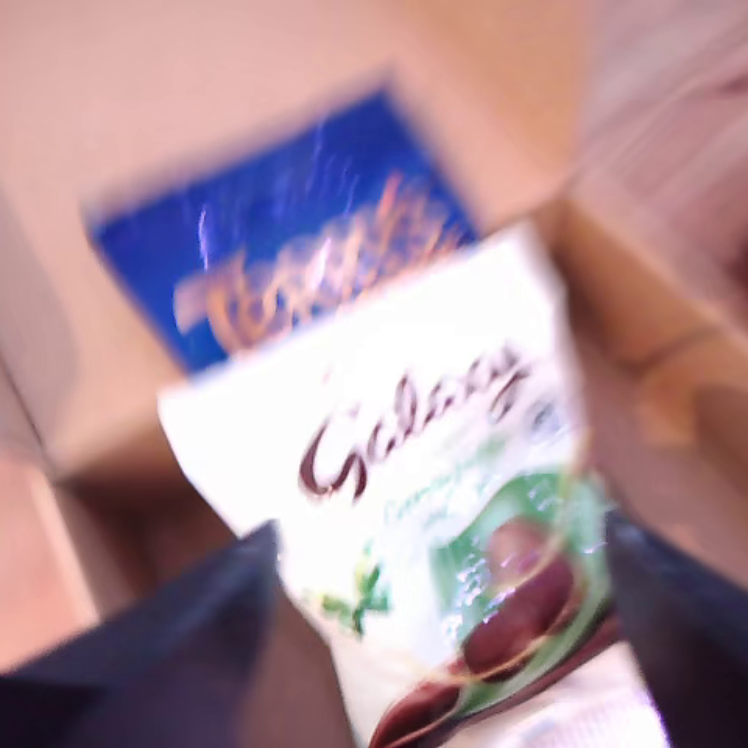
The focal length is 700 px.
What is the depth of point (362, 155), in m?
0.227
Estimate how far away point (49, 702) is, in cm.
6.7
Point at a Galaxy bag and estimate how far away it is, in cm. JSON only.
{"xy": [437, 499], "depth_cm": 20.2}
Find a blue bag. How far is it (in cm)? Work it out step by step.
Location: (298, 234)
Edges: (134, 301), (434, 163)
Span in the image = sqrt((434 - 134)^2 + (301 - 163)^2) = 330 px
Physical span: about 10.4 cm
Depth = focal length * physical span / span in the image = 700 * 10.4 / 330 = 22.1 cm
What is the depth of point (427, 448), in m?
0.205
